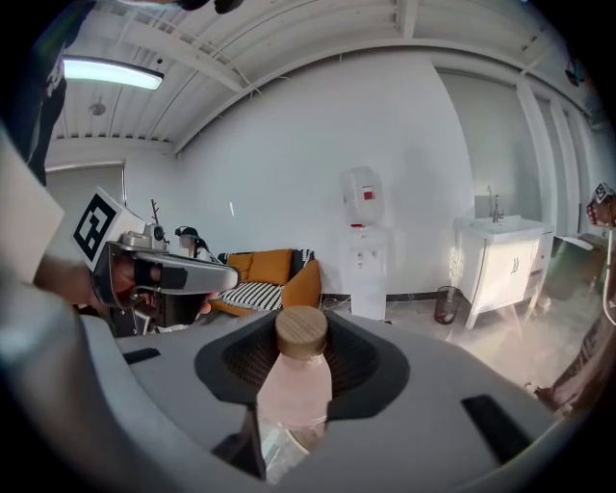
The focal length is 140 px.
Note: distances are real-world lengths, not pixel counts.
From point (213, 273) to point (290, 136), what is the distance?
5.579ft

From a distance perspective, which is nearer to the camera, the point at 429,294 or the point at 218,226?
the point at 429,294

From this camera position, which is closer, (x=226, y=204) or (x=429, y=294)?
(x=429, y=294)

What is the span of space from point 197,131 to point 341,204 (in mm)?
2583

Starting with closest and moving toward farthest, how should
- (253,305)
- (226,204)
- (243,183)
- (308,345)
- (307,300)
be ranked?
(308,345) → (253,305) → (307,300) → (243,183) → (226,204)

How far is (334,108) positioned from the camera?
3.724ft

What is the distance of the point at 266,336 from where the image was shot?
0.264 ft

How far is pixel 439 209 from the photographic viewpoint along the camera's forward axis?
3.358 feet

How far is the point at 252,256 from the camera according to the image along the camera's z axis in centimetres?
168.2

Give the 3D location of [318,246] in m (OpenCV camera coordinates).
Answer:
(0.124, 0.053, 1.533)

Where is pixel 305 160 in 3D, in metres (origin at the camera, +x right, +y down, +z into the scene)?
(-0.008, -0.822, 1.370)

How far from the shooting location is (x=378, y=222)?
114.3 centimetres

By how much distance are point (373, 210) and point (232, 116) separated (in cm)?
223.3

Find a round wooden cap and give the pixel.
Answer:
(300,332)

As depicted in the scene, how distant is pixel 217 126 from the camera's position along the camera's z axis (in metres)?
1.673

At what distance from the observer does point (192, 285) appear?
0.100 metres

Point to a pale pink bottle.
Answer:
(294, 386)

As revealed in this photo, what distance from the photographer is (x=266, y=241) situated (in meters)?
1.765

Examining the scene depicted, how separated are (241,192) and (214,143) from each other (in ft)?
3.342
